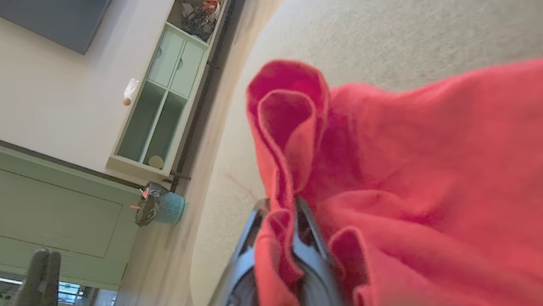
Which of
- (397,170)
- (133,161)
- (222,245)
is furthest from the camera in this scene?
(133,161)

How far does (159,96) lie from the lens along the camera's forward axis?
220.6cm

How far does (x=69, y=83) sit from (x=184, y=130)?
0.83 m

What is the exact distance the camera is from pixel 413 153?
12.0 centimetres

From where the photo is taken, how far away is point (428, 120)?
0.381 feet

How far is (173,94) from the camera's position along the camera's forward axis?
219.4cm

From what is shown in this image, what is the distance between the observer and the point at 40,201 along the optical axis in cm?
221.2

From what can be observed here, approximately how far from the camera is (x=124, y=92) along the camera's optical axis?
7.604ft

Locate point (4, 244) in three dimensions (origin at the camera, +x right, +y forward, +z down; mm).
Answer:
(-1833, 2069, 623)

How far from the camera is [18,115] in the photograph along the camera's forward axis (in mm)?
1987

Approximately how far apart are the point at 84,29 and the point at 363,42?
249.4 cm

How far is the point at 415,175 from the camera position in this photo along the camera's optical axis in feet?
0.39

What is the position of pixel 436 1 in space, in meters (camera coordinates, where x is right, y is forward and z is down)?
(0.091, 0.176, -0.083)

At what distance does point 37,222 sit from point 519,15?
2.77 m

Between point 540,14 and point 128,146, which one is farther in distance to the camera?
point 128,146

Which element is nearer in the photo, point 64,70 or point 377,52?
point 377,52

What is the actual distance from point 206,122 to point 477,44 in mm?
2254

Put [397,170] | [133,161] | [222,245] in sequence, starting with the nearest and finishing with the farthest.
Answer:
[397,170] → [222,245] → [133,161]

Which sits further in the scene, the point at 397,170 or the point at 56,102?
the point at 56,102

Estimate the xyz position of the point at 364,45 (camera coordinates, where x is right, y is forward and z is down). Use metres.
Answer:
(0.065, 0.222, -0.074)

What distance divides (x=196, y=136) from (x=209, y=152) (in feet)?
1.68

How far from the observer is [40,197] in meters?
2.21

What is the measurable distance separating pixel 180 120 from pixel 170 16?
863 mm
